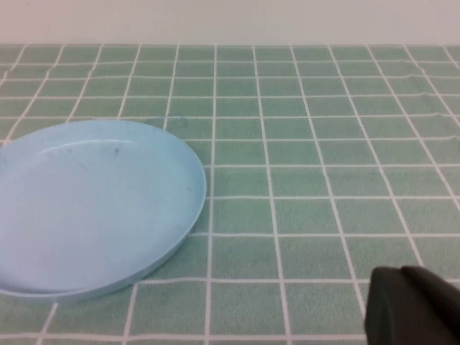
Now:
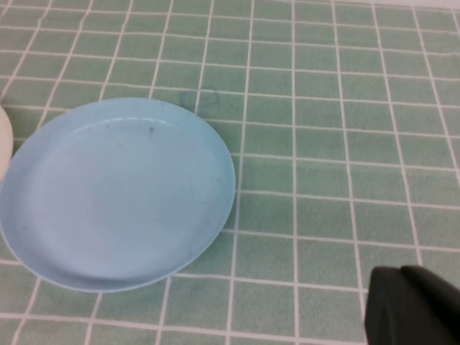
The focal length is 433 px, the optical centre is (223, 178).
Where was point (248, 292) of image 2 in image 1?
[227, 293]
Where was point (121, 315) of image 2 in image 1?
[78, 328]
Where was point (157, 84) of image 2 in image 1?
[123, 115]
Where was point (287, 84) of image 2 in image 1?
[254, 108]
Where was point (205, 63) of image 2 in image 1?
[171, 96]
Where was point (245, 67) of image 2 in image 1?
[212, 97]
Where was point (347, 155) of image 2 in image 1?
[321, 160]
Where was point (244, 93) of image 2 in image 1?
[212, 117]
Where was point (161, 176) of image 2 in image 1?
[127, 190]
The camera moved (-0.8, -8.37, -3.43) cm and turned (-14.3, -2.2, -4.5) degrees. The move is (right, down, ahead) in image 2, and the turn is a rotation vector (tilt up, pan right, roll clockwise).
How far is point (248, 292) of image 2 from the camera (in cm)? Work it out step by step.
Same point in image 1: (227, 293)
Lens distortion: small
With the camera's turn undone = (227, 293) rotated by (14.3, 2.2, 4.5) degrees = (239, 183)
Shift in y = 183 - 292 = -109 px
Pixels from centre = 183 - 178 = 5 px
Depth = (focal length * move down - pixels from centre * move ahead) / shift = (433 * (-8.37) - 5 * (-3.43)) / (-109) = (-3624.21 - (-17.15)) / (-109) = -3607.06 / (-109) = 33.1 cm
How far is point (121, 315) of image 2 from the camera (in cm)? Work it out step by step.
Same point in image 1: (78, 328)
Lens distortion: small
With the camera's turn undone = (78, 328) rotated by (14.3, 2.2, 4.5) degrees = (96, 203)
Shift in y = 203 - 315 = -112 px
Pixels from centre = 203 - 178 = 25 px
Depth = (focal length * move down - pixels from centre * move ahead) / shift = (433 * (-8.37) - 25 * (-3.43)) / (-112) = (-3624.21 - (-85.75)) / (-112) = -3538.46 / (-112) = 31.6 cm
